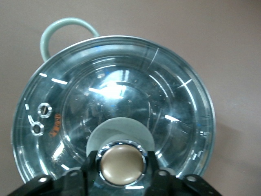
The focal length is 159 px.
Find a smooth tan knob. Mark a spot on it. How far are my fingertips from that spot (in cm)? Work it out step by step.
Where the fingertips would meet: pixel (122, 159), depth ≈ 16.4 cm
Smooth tan knob: pixel (121, 164), depth ≈ 13.5 cm
Ahead = object depth - fingertip depth = 13.5 - 16.4 = -2.9 cm
Right of the fingertips ≈ 0.2 cm
Down from the fingertips ≈ -0.7 cm
Distance = √(ahead² + right² + down²) = √((-2.9)² + 0.2² + (-0.7)²) = 3.0 cm
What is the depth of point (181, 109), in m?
0.201
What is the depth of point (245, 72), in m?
0.346
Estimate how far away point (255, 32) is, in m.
0.335
